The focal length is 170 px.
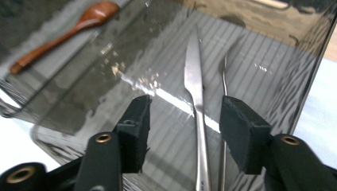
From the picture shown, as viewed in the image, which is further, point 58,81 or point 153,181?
point 153,181

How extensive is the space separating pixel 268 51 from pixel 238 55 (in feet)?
0.114

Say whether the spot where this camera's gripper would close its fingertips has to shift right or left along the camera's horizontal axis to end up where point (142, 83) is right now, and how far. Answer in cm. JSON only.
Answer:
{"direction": "left", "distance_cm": 4.1}

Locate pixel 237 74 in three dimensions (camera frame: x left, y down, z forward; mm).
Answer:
(-82, -25, 205)

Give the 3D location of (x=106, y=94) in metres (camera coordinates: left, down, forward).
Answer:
(0.077, -0.001, 0.217)

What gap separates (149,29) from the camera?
0.737 feet

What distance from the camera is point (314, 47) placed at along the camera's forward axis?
15.8cm

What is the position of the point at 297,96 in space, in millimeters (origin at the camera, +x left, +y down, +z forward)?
(-97, 1, 129)

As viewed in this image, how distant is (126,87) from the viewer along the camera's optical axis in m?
0.219

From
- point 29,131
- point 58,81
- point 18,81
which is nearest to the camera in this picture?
point 58,81

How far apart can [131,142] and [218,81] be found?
0.520 feet

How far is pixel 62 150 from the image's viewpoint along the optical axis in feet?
0.440

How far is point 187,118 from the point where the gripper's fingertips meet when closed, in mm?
84

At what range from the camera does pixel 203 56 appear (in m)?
0.224

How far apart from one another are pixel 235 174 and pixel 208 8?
22.0 centimetres

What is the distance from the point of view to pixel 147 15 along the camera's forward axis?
0.697 ft

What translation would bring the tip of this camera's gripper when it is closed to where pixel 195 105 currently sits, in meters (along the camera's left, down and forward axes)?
(-0.021, 0.005, 0.082)

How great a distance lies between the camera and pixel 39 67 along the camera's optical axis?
0.249 meters

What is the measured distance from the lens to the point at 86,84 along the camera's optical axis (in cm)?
18.3

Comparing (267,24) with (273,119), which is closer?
(273,119)

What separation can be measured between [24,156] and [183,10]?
27.6 centimetres

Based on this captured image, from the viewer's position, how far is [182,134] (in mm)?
187

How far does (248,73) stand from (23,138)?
0.279 metres

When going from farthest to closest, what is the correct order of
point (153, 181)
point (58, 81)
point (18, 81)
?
point (18, 81) > point (153, 181) > point (58, 81)

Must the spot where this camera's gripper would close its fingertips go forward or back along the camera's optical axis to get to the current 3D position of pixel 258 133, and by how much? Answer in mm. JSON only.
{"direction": "back", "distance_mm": 44}

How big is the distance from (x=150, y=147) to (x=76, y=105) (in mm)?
91

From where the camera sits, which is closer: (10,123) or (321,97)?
(321,97)
